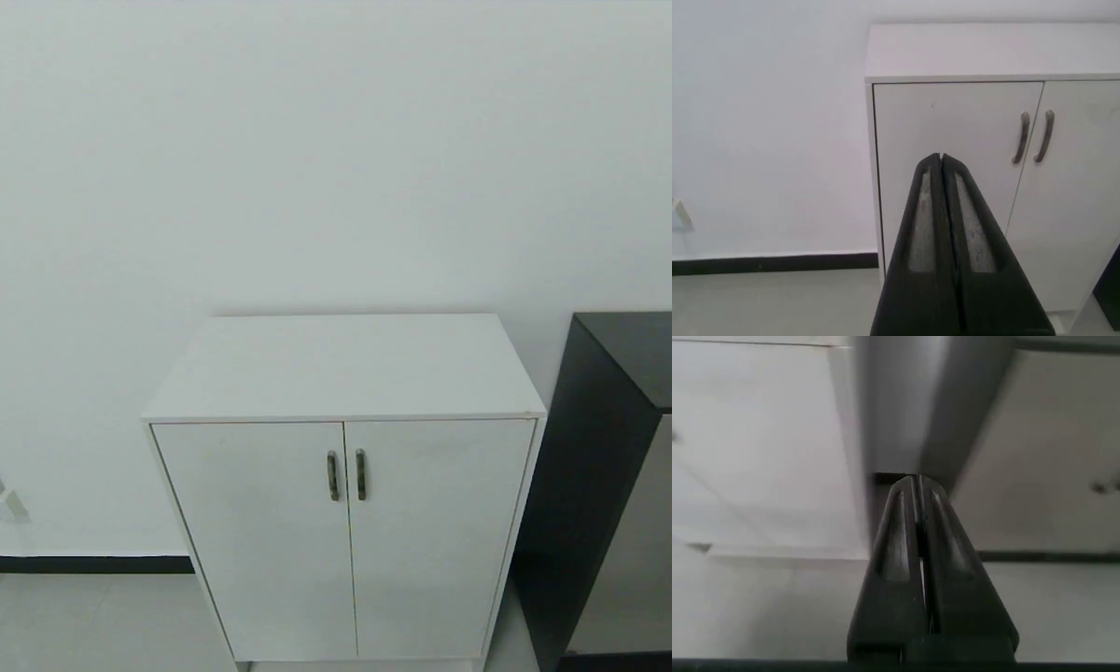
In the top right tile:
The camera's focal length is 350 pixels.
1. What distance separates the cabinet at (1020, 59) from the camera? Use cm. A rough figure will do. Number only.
44
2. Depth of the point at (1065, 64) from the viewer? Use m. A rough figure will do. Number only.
0.42
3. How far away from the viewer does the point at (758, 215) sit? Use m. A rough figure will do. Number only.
0.83
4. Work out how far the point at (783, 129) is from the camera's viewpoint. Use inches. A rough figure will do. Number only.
28
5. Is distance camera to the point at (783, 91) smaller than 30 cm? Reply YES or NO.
NO
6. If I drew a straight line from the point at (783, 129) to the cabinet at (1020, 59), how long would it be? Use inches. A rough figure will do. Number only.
18
